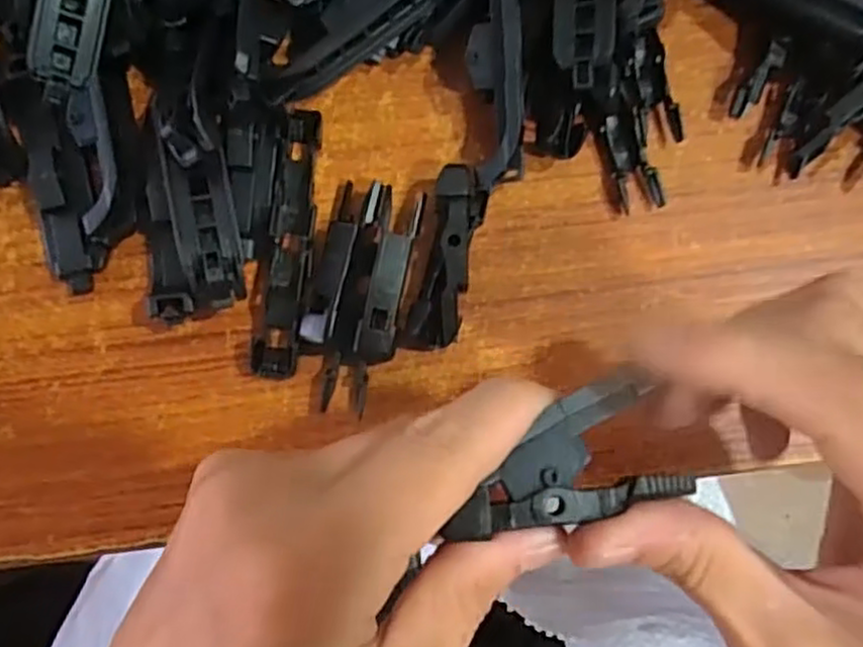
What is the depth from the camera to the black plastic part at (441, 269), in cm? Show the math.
Edge pixels: (468, 164), (426, 350)
True span parallel to the image plane ≈ 6.1 cm
Apparent span = √((468 - 426)² + (350 - 164)²) = 191 px
Focal length ≈ 730 px
Depth = focal length · true span / apparent span = 730 · 6.1 / 191 = 23.3 cm
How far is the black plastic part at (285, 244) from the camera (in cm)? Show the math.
Edge pixels: (307, 110), (270, 378)
True span parallel to the image plane ≈ 8.8 cm
Apparent span = √((307 - 270)² + (378 - 110)²) = 271 px
Depth = focal length · true span / apparent span = 730 · 8.8 / 271 = 23.7 cm
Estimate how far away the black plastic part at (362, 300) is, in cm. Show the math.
Edge pixels: (371, 184), (325, 411)
True span parallel to the image plane ≈ 7.4 cm
Apparent span = √((371 - 325)² + (411 - 184)²) = 232 px
Depth = focal length · true span / apparent span = 730 · 7.4 / 232 = 23.3 cm
